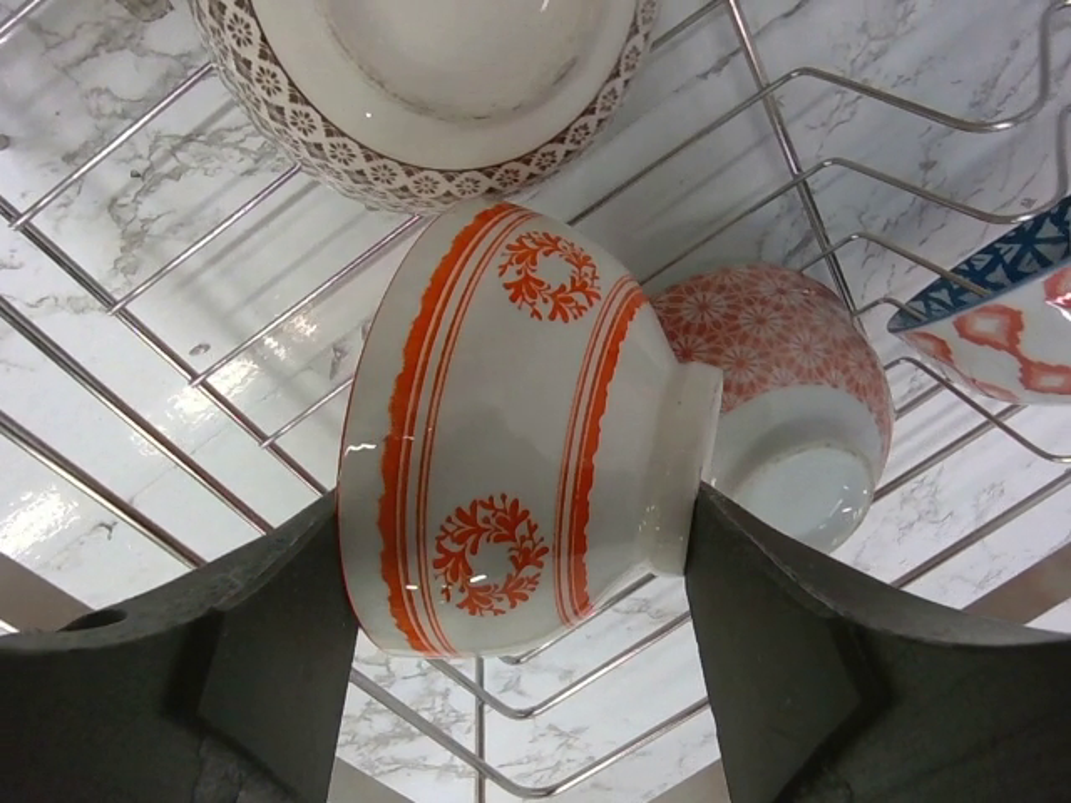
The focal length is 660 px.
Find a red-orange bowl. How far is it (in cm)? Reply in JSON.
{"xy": [511, 444], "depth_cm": 11.3}
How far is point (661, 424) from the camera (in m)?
0.126
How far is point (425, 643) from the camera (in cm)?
12.3
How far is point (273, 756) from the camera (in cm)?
9.1
